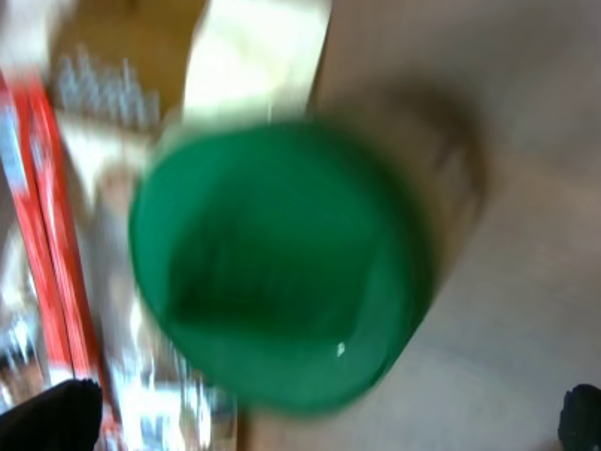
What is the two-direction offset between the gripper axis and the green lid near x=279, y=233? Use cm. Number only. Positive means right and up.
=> -1.0, 3.3
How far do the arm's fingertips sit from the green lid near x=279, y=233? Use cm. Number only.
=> 3.6
